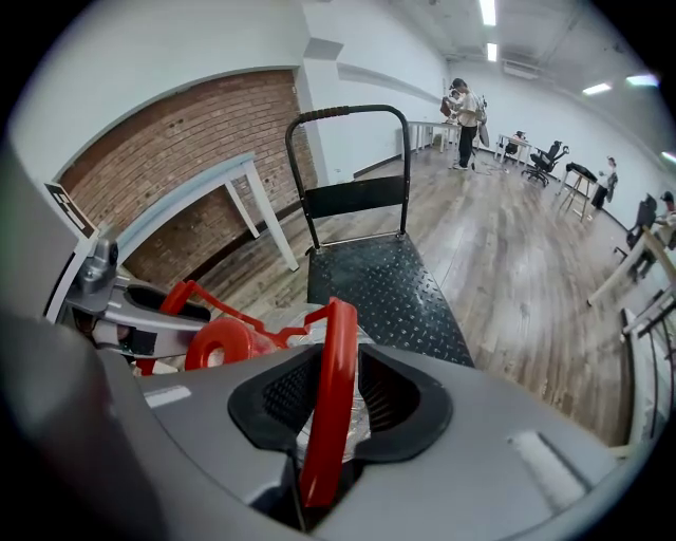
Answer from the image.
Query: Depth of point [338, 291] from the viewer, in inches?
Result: 27.5 inches
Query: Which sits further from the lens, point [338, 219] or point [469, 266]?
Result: Point [338, 219]
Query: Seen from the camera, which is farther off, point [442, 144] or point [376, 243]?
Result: Point [442, 144]
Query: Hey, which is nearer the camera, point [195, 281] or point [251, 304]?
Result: Point [251, 304]
